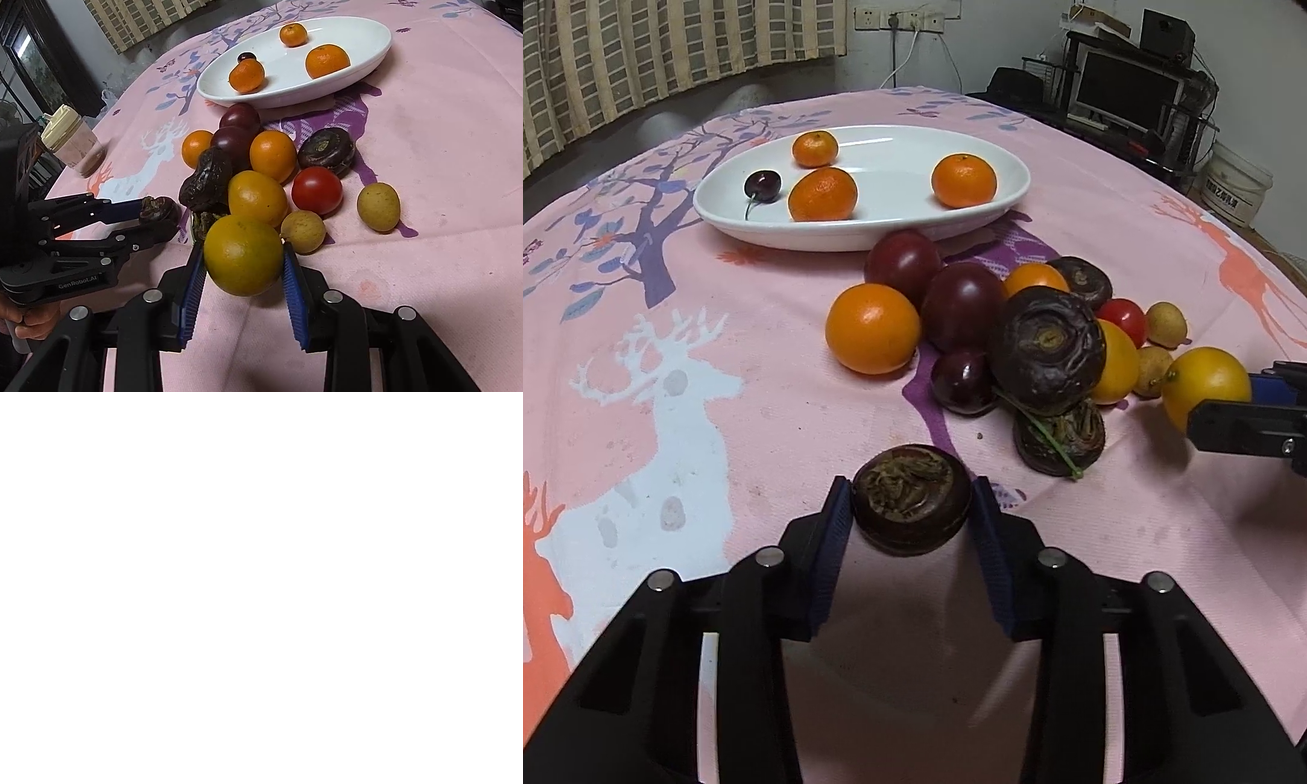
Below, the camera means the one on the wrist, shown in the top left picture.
Roughly how far is the lidded jar located at (72,146) from the red tomato located at (316,190) in the actual scene?
Options: 15.1 inches | 30.3 inches
-> 15.1 inches
From the camera, how far is the red tomato located at (316,190)?
Options: 3.4 inches | 5.6 inches
-> 5.6 inches
Need the farther of the lidded jar located at (72,146) and the yellow-orange fruit located at (243,260) from the camera.
Options: the yellow-orange fruit | the lidded jar
-> the lidded jar
i wonder if the yellow-orange fruit located at (243,260) is wider than 3 inches
Options: Yes | No
-> No
